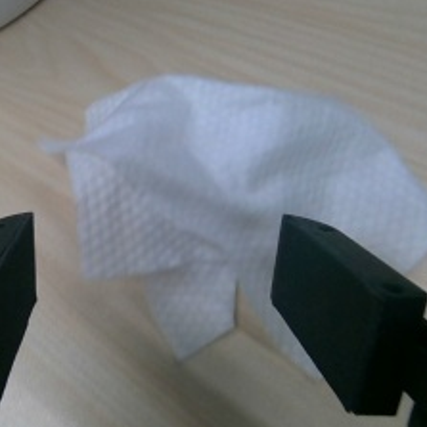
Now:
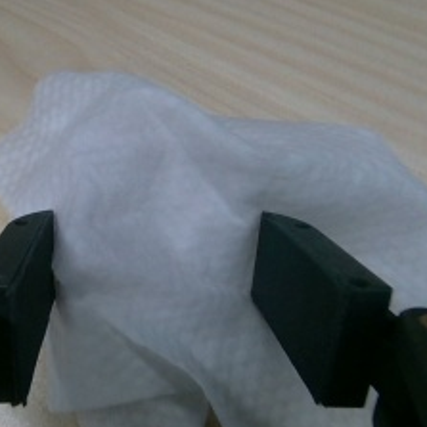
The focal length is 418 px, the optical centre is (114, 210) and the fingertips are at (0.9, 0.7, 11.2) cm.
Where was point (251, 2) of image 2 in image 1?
[271, 27]
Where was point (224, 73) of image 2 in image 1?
[251, 72]
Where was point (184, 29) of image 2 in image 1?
[223, 45]
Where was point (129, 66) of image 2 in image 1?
[182, 69]
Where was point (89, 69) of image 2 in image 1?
[154, 74]
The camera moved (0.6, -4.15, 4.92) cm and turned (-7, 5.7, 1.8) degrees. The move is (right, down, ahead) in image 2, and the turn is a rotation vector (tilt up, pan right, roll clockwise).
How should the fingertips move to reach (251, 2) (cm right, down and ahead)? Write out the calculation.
In image 1: (271, 27)
Lens distortion: small
With the camera's turn undone = (271, 27) rotated by (7, -5.7, -1.8) degrees = (227, -35)
Shift in y = -35 - 2 = -37 px
Pixels from centre = -35 - 210 = -245 px
Depth = (focal length * move down - pixels from centre * move ahead) / shift = (418 * (-4.15) - (-245) * 4.92) / (-37) = (-1734.7 - (-1205.4)) / (-37) = -529.3 / (-37) = 14.3 cm
Right of the camera = (x - centre x) * depth / focal length = (251 - 114) * 14.3 / 418 = 4.7 cm
Down from the camera = (y - centre y) * depth / focal length = (2 - 210) * 14.3 / 418 = -7.1 cm
Offset = (right, down, depth) - fingertips = (4.7, -7.1, 14.3) - (0.9, 0.7, 11.2) = (3.8, -7.8, 3.1) cm
Would closing now pinch that exact spot? no
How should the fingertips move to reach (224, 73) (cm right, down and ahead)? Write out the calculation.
In image 1: (251, 72)
Lens distortion: small
With the camera's turn undone = (251, 72) rotated by (7, -5.7, -1.8) degrees = (207, 14)
Shift in y = 14 - 73 = -59 px
Pixels from centre = 14 - 210 = -196 px
Depth = (focal length * move down - pixels from centre * move ahead) / shift = (418 * (-4.15) - (-196) * 4.92) / (-59) = (-1734.7 - (-964.32)) / (-59) = -770.38 / (-59) = 13.1 cm
Right of the camera = (x - centre x) * depth / focal length = (224 - 114) * 13.1 / 418 = 3.4 cm
Down from the camera = (y - centre y) * depth / focal length = (73 - 210) * 13.1 / 418 = -4.3 cm
Offset = (right, down, depth) - fingertips = (3.4, -4.3, 13.1) - (0.9, 0.7, 11.2) = (2.5, -5.0, 1.9) cm
Would closing now pinch that exact spot? no
